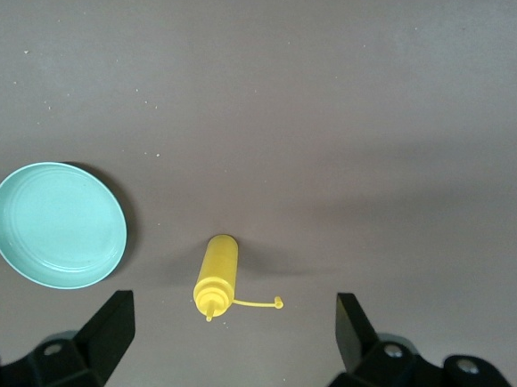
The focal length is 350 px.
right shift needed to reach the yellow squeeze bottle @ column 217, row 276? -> No.
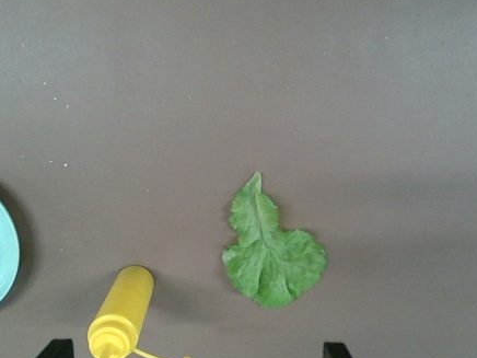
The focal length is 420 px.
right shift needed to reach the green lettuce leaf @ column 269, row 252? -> Yes.
